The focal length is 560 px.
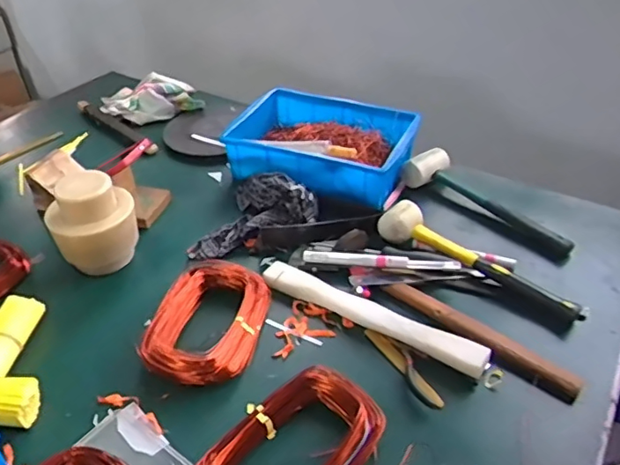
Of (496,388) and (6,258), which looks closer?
(496,388)

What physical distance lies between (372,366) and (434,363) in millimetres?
73

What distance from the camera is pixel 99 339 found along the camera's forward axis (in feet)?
2.30

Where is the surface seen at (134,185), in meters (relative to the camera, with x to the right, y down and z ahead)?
(-0.288, -0.077, 0.914)

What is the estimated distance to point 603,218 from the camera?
92.1cm

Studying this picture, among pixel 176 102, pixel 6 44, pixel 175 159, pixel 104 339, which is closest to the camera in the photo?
pixel 104 339

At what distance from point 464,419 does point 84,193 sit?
1.757ft

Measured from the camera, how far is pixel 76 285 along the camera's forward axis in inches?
30.85

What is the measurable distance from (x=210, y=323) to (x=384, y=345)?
0.22 m

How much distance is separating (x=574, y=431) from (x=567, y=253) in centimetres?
29.7

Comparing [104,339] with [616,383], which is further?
[104,339]

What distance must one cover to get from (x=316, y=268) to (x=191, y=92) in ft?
2.23

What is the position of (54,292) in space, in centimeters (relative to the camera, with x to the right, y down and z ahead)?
(-35.3, 8.3, 77.0)

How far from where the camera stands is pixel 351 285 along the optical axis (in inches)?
29.36

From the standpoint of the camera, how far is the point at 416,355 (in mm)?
659

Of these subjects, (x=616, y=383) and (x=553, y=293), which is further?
(x=553, y=293)

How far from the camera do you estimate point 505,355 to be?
655 mm

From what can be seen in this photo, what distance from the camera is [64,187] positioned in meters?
0.72

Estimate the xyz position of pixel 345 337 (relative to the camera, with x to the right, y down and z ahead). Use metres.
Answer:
(0.044, 0.130, 0.689)

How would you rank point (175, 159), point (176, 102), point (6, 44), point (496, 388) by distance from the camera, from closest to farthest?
point (496, 388)
point (175, 159)
point (176, 102)
point (6, 44)

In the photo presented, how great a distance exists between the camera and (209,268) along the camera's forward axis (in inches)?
28.87

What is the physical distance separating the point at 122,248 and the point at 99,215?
6.6 centimetres

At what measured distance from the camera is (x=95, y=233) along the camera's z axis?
723 mm
